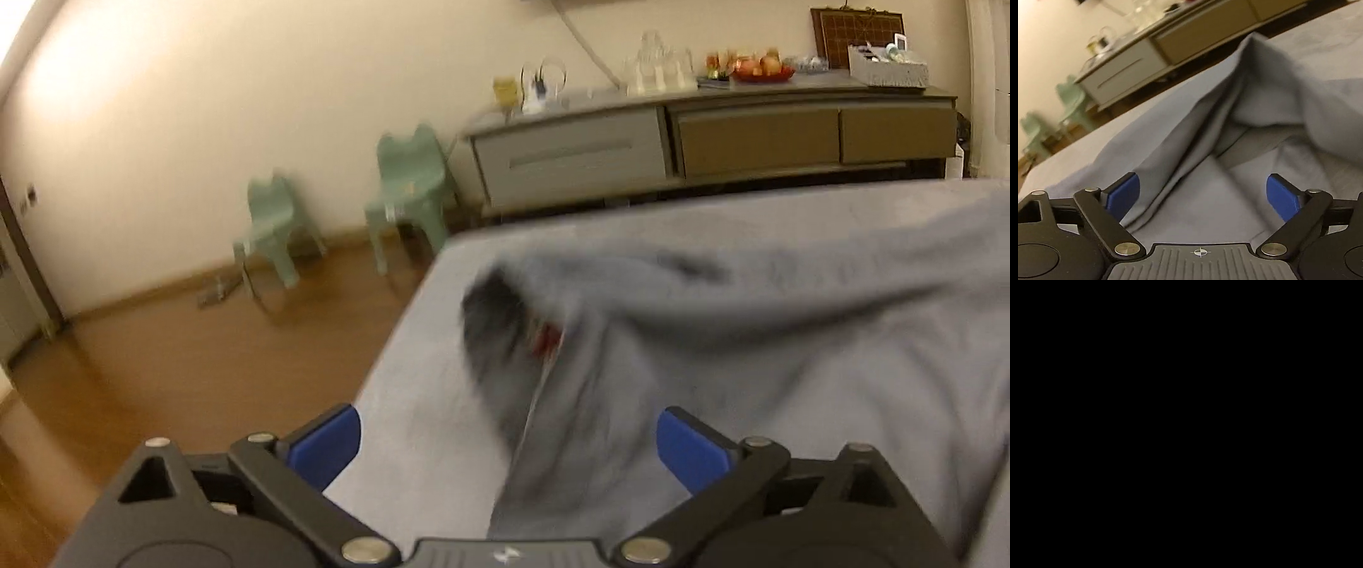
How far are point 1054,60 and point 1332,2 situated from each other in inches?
83.61

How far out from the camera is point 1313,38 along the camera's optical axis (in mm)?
393

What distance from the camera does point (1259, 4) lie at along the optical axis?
1.168 meters

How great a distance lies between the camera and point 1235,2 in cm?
117.5

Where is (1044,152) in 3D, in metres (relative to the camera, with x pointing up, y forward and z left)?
(-0.137, 2.167, 1.461)

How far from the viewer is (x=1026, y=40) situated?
1.650 m

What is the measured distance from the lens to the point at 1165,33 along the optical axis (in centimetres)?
132.2

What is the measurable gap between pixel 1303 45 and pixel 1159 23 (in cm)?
110.5

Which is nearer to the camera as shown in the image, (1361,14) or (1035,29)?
(1361,14)

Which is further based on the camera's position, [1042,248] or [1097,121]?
[1097,121]

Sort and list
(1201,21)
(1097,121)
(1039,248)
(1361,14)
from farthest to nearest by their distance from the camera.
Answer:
(1097,121) → (1201,21) → (1361,14) → (1039,248)

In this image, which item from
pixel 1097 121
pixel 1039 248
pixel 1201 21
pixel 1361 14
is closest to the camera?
pixel 1039 248

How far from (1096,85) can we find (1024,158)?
1.916 m

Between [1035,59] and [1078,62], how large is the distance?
1.490 feet

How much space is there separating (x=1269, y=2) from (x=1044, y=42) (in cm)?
172.9

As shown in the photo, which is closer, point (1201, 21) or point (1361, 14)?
point (1361, 14)

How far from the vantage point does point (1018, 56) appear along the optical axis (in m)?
1.738

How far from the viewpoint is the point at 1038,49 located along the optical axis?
1706 mm

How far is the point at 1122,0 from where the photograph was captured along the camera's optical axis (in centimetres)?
147.2

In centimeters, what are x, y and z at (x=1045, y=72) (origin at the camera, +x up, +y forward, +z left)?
(57.8, 186.9, 130.3)

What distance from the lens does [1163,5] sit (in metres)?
1.474

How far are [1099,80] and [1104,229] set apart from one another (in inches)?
65.39

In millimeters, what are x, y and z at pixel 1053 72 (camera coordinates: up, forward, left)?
(570, 1870, 1205)
